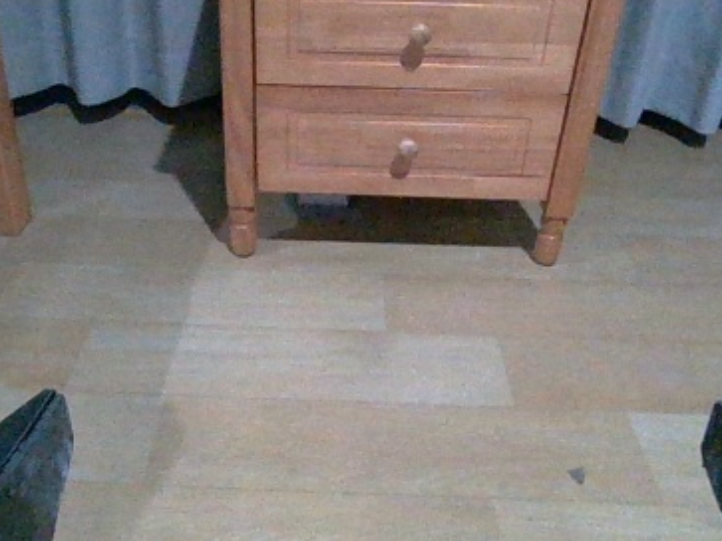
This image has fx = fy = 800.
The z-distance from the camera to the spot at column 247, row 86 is 92.5 cm.
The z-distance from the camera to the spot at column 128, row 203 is 116.1 cm.
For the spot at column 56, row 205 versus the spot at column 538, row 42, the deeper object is the spot at column 56, row 205.
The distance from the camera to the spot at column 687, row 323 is 99.8 cm.
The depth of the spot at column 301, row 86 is 93.3 cm.
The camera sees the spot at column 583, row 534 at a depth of 71.2 cm.
